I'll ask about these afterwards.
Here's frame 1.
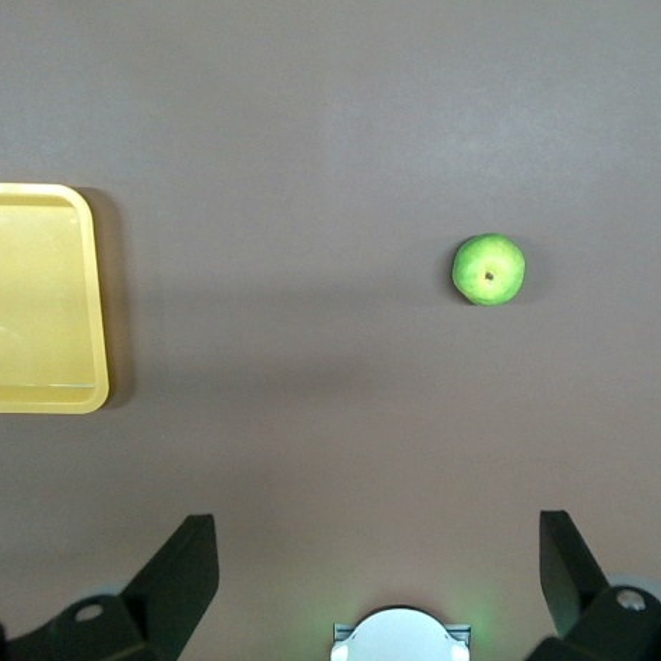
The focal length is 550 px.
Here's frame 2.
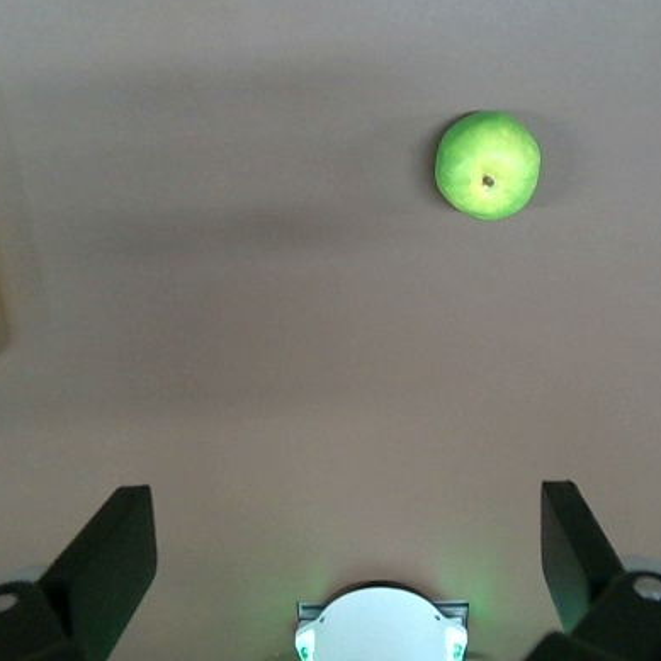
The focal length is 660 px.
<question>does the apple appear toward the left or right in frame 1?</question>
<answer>right</answer>
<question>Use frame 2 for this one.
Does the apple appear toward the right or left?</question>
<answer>right</answer>
